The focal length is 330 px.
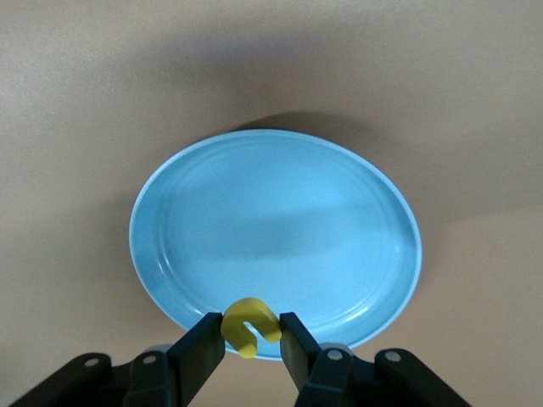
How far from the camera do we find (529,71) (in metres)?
0.172

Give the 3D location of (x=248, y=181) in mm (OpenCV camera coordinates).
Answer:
(-17, -15, 217)

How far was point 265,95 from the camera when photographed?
0.630 ft

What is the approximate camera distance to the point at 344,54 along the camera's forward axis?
17.7cm

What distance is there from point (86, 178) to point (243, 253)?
12.5 centimetres

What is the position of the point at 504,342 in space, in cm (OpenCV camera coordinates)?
(19.4, 11.6, 27.3)

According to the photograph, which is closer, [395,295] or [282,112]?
[282,112]

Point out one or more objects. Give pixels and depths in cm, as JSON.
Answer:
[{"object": "small yellow letter", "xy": [247, 309], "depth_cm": 14.1}]

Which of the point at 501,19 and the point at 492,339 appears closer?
the point at 501,19

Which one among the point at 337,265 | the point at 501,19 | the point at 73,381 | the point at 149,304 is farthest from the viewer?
the point at 149,304

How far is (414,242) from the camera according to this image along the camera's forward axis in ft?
0.669

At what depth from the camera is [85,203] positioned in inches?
9.62

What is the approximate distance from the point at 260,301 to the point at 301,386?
58mm

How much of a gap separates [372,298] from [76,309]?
0.269 meters

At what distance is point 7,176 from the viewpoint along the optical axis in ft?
0.784

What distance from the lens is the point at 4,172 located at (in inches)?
9.34

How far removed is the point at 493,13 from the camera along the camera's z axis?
0.529 ft

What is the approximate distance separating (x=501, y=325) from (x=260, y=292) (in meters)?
0.197
